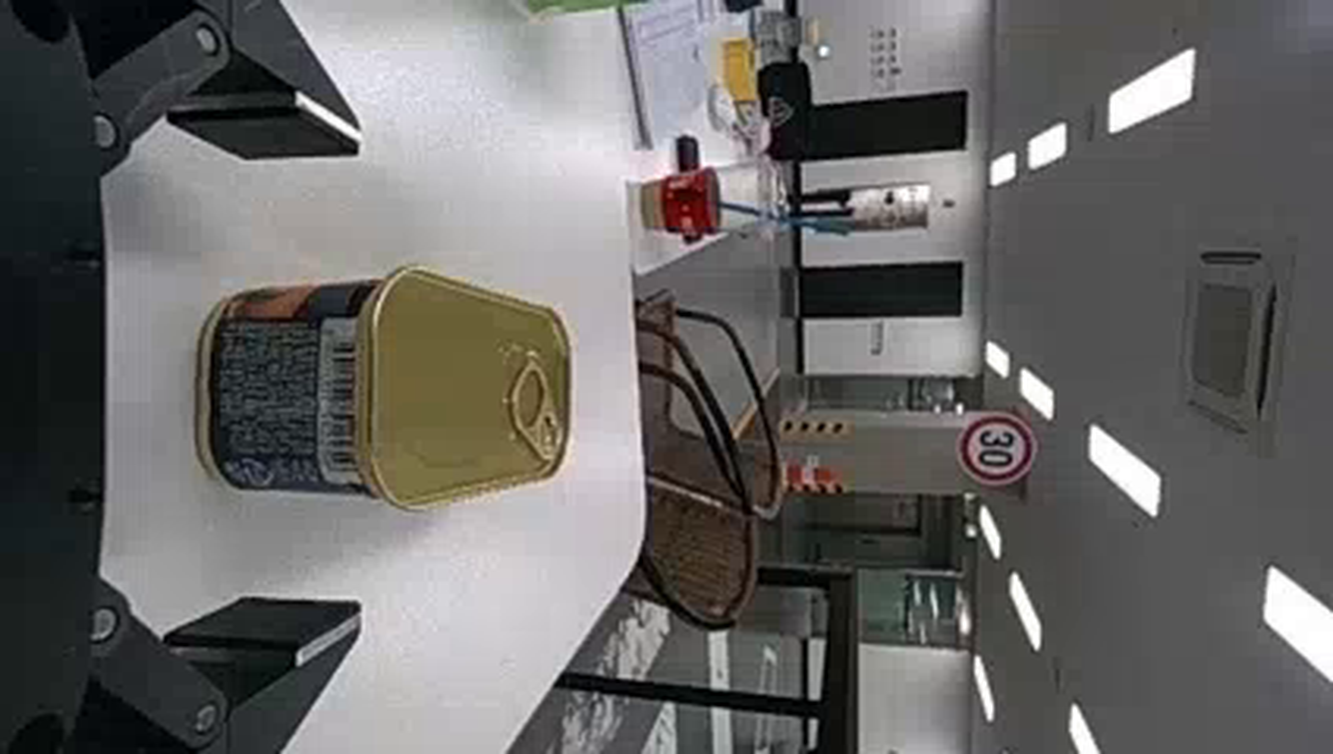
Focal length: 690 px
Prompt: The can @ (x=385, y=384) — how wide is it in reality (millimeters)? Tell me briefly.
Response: Roughly 48 mm.

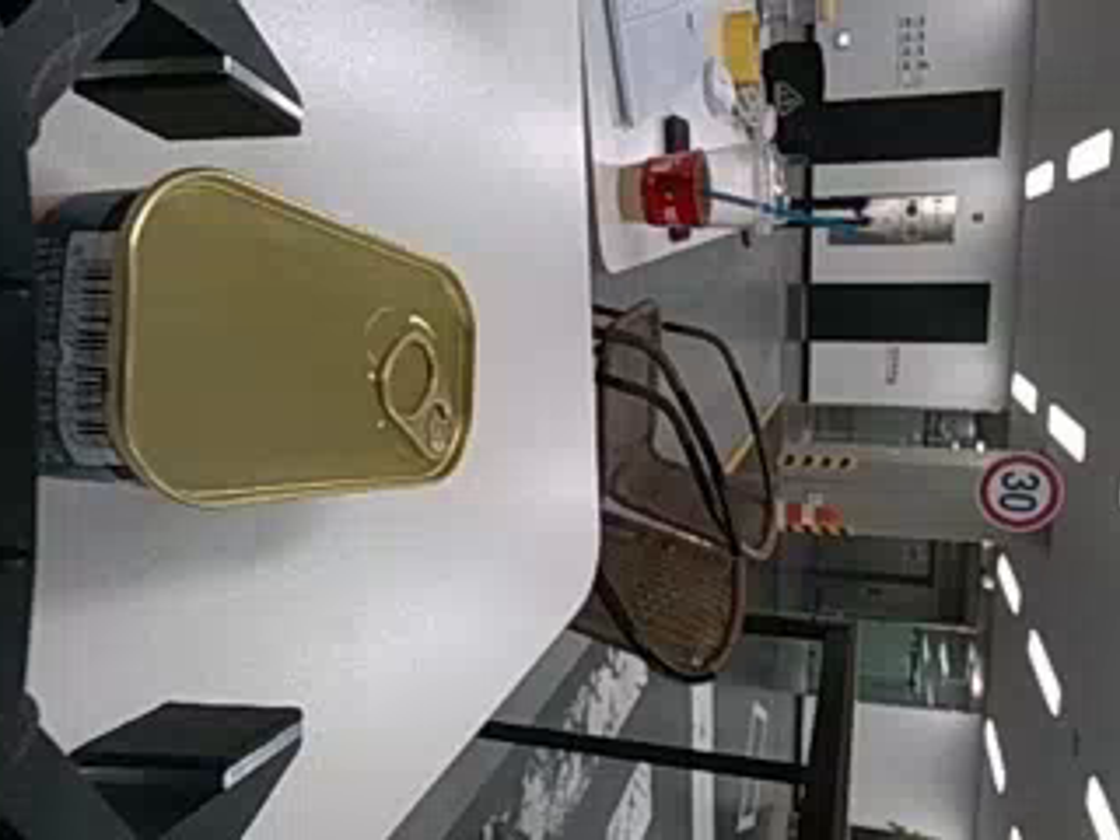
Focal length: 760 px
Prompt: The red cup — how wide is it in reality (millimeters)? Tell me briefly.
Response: Roughly 65 mm.

